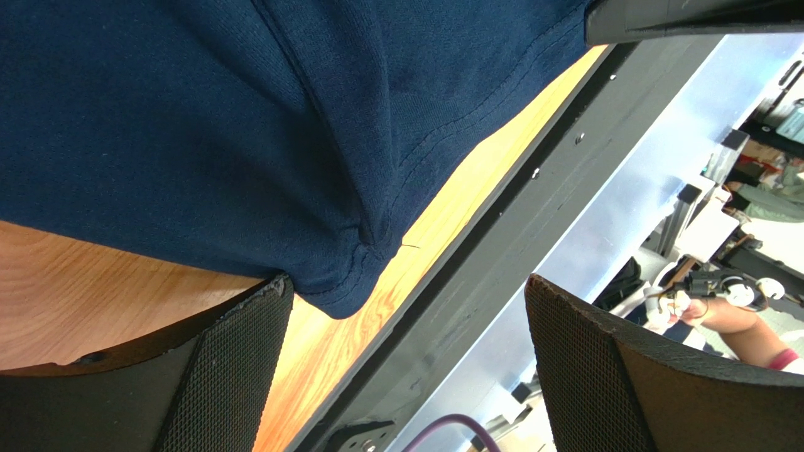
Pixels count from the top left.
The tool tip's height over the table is 29 millimetres.
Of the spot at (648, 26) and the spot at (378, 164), the spot at (378, 164) is lower.
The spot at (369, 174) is 16 millimetres above the table.
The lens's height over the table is 99 millimetres.
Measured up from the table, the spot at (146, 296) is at 0 millimetres.
